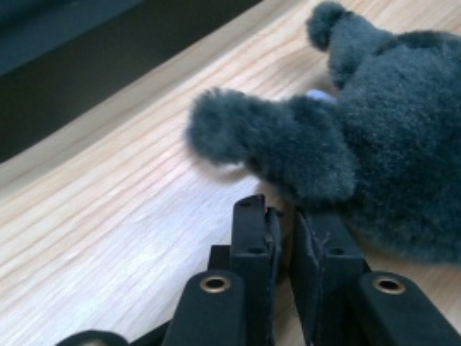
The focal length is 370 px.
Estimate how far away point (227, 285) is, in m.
0.064
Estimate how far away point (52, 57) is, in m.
0.121
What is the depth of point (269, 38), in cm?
16.8
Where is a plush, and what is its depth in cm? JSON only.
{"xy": [434, 153], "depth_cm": 7.5}
